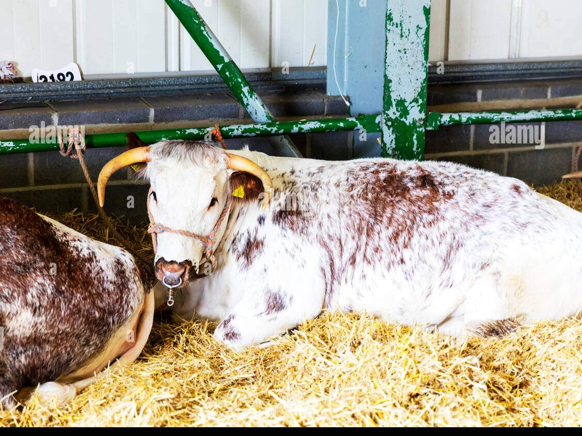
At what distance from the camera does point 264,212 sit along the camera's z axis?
12.0ft

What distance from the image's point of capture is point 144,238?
15.2 ft

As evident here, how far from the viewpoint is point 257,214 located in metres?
3.65

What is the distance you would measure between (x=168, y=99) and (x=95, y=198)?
3.43 ft

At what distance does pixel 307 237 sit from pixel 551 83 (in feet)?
11.2

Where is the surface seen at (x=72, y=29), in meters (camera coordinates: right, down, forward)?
(-1.34, -1.16, 4.76)

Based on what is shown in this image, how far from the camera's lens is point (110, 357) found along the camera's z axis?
10.6 feet

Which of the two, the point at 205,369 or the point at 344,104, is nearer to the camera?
the point at 205,369

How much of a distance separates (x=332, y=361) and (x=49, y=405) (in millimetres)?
1093

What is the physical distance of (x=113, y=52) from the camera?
16.1ft

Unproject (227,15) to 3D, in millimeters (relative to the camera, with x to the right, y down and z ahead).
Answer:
(-419, -1351, 5165)

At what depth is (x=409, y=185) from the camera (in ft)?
12.3

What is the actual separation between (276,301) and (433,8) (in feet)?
10.3

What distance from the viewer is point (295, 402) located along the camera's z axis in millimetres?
2780

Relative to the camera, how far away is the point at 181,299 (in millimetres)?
3752

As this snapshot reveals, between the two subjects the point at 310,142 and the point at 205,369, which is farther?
the point at 310,142

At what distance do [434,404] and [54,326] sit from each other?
144 cm

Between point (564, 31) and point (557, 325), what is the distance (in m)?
3.54

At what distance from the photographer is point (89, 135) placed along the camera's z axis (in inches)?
159

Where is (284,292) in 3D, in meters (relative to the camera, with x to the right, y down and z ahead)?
(-0.03, 0.34, 3.52)
